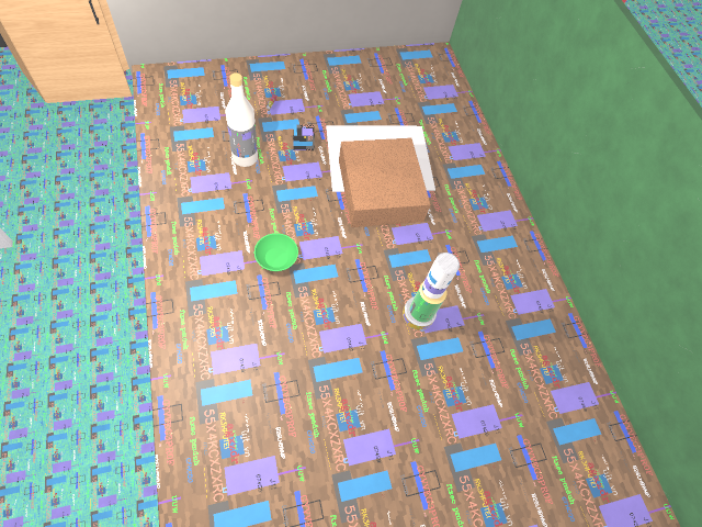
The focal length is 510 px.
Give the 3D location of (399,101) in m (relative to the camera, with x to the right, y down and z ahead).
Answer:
(0.165, -0.547, 1.715)

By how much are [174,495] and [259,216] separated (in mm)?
729

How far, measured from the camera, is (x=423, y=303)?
1206 millimetres

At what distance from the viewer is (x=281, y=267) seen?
135.9cm

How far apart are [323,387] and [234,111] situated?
74.7 centimetres

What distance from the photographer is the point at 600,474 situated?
1.193 metres

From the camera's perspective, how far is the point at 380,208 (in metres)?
1.387

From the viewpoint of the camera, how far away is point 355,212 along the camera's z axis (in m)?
1.384

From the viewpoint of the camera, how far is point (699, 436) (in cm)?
106.6

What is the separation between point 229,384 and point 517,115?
112.8 cm

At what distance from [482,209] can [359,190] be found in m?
0.396

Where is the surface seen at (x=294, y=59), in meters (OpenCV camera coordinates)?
(-0.196, -0.705, 1.758)

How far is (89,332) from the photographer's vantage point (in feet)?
7.163

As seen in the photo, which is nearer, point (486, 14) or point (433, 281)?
point (433, 281)

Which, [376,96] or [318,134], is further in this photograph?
[376,96]

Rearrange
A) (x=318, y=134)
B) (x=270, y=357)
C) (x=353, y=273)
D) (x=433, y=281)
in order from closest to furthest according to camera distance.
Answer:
(x=433, y=281) → (x=270, y=357) → (x=353, y=273) → (x=318, y=134)

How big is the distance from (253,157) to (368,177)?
349 millimetres

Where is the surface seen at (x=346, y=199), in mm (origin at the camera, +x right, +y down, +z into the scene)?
(-15, -189, 1494)

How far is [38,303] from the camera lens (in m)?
2.220

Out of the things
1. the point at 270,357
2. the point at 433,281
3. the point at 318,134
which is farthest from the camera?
the point at 318,134

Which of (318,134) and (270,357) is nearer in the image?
(270,357)

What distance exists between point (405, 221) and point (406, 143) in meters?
0.240

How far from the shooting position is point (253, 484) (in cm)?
110.5
